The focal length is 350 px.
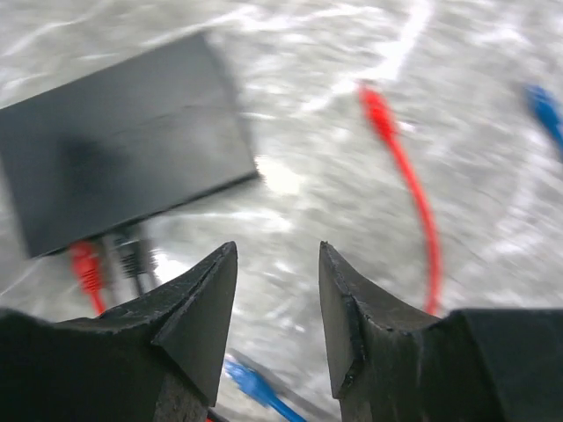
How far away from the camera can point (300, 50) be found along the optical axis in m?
0.245

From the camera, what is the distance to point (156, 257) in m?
0.241

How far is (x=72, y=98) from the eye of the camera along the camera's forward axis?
0.222 meters

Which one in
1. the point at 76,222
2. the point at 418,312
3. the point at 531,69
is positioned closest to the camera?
the point at 418,312

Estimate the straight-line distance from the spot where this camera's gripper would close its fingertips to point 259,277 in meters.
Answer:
0.094

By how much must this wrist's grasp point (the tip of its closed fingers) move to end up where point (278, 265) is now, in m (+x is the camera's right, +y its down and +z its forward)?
(-0.001, 0.020, 0.089)

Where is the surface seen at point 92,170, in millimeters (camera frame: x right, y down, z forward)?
(-124, -24, 219)

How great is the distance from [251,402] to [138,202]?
0.153 meters

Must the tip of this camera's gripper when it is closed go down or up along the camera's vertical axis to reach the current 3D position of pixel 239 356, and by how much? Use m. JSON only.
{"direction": "down", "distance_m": 0.082}

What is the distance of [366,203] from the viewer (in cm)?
23.8

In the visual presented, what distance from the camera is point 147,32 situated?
0.818 feet

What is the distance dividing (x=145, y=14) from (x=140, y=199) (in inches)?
5.52

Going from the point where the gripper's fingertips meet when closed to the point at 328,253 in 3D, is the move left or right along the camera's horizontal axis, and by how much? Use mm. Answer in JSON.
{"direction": "right", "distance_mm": 20}

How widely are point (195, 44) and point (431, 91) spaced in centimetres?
16.3

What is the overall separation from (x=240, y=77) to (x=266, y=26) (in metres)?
0.042

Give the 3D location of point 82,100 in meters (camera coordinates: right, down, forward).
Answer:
(-0.133, -0.070, 0.222)

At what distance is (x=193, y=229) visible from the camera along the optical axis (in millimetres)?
241

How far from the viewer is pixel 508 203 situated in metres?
0.235

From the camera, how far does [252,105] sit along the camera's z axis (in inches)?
9.61

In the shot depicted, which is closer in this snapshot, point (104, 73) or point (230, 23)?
point (104, 73)

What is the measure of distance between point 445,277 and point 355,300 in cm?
17.5

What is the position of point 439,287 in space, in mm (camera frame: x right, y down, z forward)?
(103, 54, 234)

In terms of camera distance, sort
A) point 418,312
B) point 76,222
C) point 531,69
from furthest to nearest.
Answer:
point 531,69, point 76,222, point 418,312

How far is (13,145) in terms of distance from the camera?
22.1 centimetres

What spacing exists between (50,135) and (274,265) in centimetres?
16.9

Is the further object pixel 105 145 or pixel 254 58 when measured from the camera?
pixel 254 58
